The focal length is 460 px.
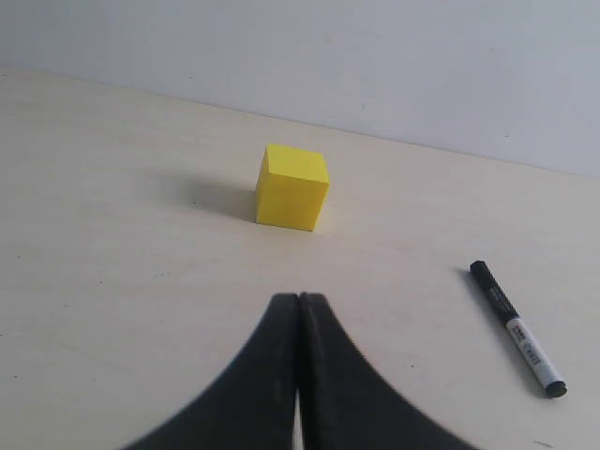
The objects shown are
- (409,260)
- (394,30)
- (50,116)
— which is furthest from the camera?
(394,30)

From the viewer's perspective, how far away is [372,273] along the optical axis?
43.6cm

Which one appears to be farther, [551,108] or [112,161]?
[551,108]

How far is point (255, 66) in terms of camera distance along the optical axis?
640mm

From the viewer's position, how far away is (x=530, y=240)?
1.836ft

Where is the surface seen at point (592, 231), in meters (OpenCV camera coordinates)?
(0.393, 0.036, 0.622)

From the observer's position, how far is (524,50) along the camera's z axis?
665mm

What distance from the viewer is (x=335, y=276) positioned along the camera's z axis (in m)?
0.419

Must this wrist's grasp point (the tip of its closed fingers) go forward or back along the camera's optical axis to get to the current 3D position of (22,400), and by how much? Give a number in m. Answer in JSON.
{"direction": "forward", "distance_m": 0.146}

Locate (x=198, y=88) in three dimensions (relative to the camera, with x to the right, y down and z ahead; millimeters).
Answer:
(-141, -163, 651)

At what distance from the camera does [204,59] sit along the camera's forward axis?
24.70 inches

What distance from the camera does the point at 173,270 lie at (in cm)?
37.6

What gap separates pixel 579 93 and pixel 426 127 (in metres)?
0.236

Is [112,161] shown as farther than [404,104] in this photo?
No

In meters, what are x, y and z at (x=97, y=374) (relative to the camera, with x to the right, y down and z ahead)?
(-0.125, 0.106, 0.289)

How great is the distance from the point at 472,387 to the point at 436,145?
0.466 meters

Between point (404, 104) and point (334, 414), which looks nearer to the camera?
point (334, 414)

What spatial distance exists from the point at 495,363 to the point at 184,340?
248mm

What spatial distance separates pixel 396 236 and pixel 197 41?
1.194 feet

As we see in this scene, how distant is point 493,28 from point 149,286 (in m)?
0.568

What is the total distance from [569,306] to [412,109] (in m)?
0.355

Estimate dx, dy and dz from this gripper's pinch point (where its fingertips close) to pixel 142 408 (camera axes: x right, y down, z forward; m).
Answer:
(-0.095, 0.090, 0.159)

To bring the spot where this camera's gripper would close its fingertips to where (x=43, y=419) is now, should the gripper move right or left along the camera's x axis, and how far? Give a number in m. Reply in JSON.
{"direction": "left", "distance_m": 0.144}

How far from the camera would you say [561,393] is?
359 mm

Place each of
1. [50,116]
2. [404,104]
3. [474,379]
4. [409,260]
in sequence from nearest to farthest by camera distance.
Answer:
[474,379], [409,260], [50,116], [404,104]

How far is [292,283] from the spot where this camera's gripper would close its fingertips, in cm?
28.1

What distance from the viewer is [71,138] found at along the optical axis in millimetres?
503
